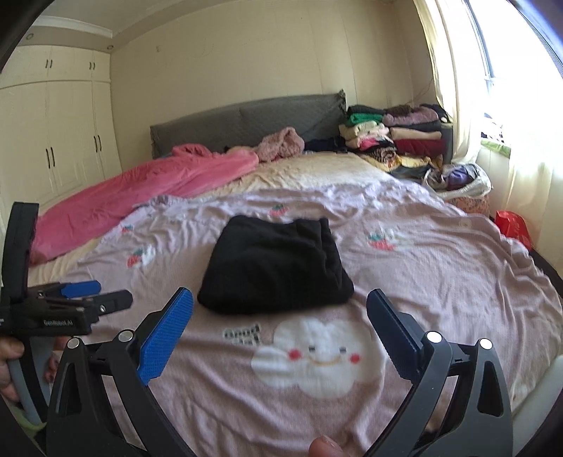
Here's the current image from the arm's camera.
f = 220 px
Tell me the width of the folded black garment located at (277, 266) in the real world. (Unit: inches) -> I'd estimate 7.4 in.
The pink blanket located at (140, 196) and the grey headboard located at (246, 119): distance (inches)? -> 59.4 in
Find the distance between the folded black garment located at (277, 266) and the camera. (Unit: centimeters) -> Looks like 27.6 cm.
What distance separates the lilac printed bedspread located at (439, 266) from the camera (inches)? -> Estimated at 11.3 in.
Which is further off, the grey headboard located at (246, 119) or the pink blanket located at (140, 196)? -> The grey headboard is farther.
